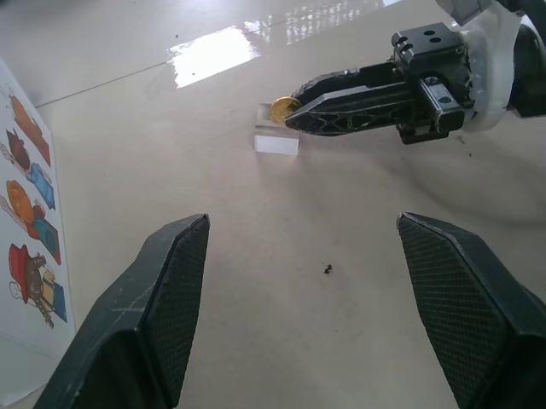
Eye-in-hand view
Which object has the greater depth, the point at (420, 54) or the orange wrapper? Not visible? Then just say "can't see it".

can't see it

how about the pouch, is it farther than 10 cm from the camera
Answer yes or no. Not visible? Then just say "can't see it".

can't see it

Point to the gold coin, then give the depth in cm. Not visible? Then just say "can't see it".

(281, 109), 21 cm

